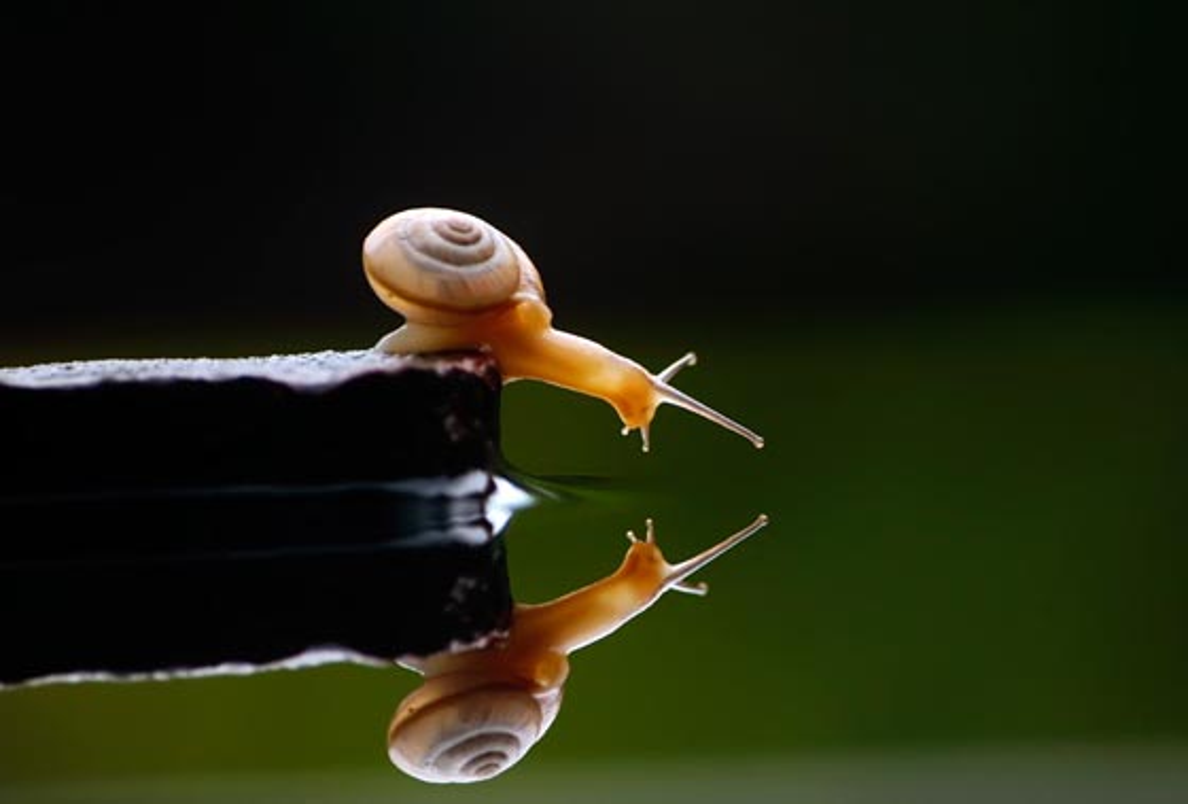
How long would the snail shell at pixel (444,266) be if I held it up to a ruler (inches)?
About 0.5 inches.
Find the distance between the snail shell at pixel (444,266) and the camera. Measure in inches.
About 6.6 inches.
